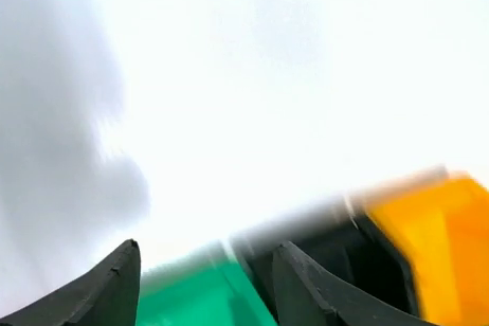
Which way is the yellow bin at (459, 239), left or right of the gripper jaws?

right

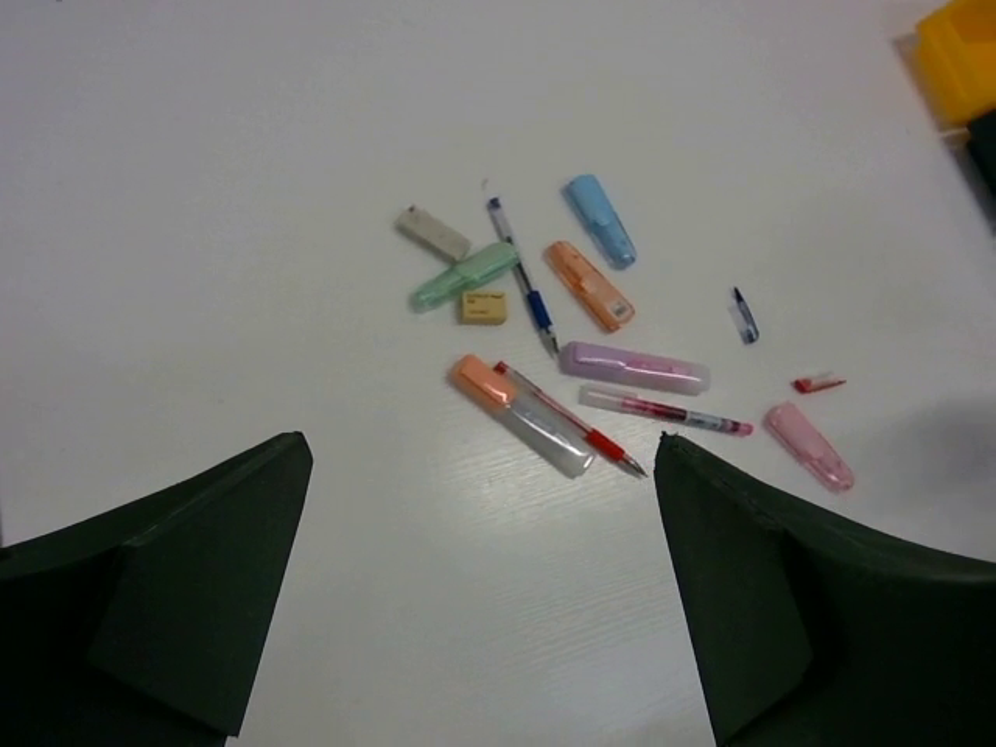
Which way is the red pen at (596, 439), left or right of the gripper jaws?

right

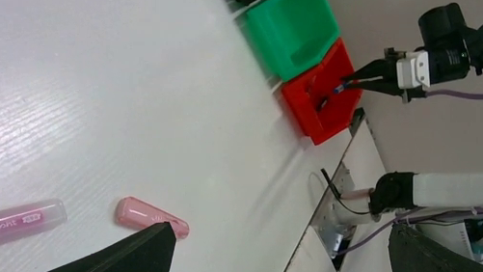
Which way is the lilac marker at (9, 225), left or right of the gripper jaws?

left

